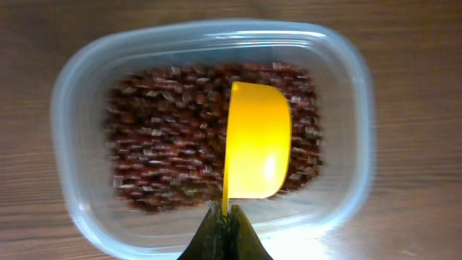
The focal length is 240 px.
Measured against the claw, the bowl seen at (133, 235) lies left.
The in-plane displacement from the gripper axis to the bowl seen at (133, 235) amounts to 0.078 m to the left and 0.086 m down.
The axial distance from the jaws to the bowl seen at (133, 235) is 0.065 m.
